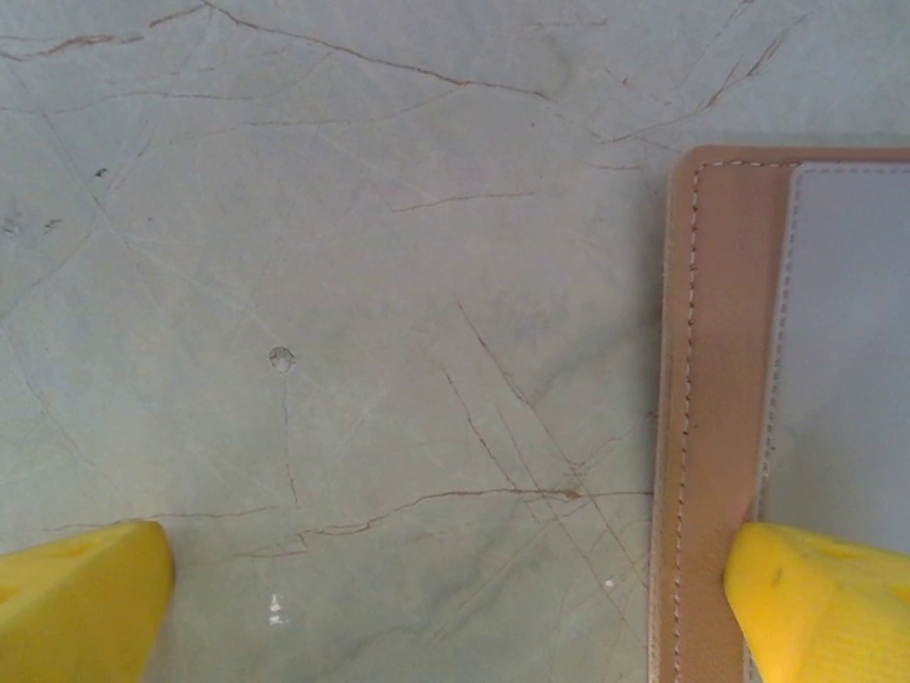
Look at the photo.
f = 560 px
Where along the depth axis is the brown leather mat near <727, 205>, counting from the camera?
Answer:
The distance between the lens and the brown leather mat near <727, 205> is 3.6 inches.
